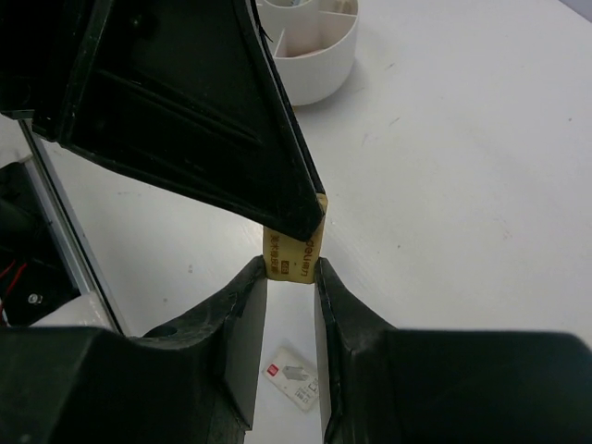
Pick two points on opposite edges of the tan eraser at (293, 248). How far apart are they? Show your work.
Actual size ≈ 2.1 cm
Opposite edges: (263, 246), (319, 251)
Apparent size = √((319 − 263)² + (251 − 246)²) = 56 px
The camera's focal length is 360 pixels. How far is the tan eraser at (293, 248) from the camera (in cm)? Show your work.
Depth = focal length × actual size ÷ apparent size = 360 × 2.1 ÷ 56 = 13.5 cm
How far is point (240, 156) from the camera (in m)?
0.115
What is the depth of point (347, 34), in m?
0.373
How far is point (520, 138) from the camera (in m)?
0.427
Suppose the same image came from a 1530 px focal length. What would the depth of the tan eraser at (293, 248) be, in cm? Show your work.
Depth = focal length × actual size ÷ apparent size = 1530 × 2.1 ÷ 56 = 57.4 cm
